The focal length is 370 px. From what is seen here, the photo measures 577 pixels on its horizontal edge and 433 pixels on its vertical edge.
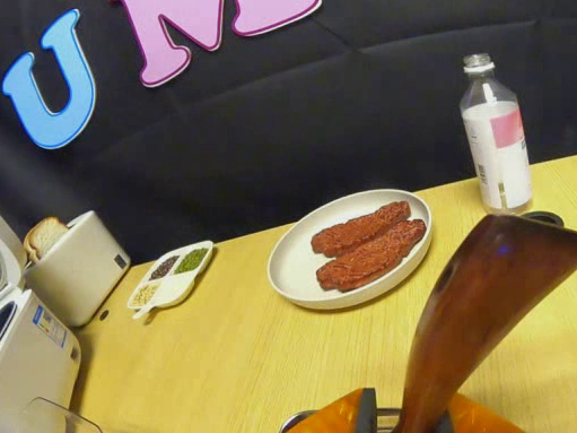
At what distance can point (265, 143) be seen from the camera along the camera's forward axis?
0.635m

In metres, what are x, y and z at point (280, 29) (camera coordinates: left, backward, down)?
(0.036, -0.518, -0.337)

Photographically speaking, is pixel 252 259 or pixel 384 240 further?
pixel 252 259

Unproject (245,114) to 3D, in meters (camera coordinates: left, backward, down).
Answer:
(0.083, -0.612, -0.198)

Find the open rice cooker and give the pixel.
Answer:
[2,362]

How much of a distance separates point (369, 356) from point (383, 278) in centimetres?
8.4

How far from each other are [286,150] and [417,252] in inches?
14.75

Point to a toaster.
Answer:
(77, 266)

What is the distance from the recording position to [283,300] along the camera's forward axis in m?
0.402

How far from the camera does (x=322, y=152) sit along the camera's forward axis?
2.040ft

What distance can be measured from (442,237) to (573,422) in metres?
0.261

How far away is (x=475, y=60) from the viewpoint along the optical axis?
28.2cm

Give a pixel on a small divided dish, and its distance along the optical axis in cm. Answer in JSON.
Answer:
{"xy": [171, 277], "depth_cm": 58.0}

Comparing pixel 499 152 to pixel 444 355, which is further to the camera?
pixel 499 152

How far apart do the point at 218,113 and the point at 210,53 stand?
124mm

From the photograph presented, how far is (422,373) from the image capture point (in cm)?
8.9

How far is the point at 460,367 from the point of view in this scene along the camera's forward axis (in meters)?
0.083

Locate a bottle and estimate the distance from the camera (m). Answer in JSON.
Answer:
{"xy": [496, 141], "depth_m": 0.301}

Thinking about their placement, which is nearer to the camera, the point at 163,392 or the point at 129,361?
the point at 163,392

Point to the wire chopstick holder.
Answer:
(294, 416)

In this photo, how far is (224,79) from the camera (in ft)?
1.916

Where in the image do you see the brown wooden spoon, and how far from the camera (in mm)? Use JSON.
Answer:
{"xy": [483, 292], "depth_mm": 77}

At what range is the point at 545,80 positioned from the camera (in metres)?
0.456
